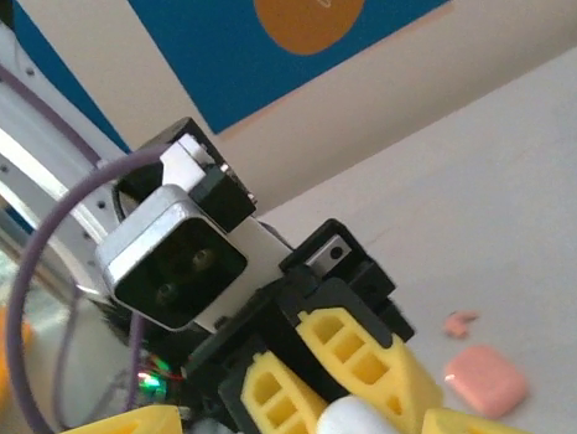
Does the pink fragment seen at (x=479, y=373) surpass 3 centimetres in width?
Yes
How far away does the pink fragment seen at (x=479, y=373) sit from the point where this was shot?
It's about 37.6 centimetres away.
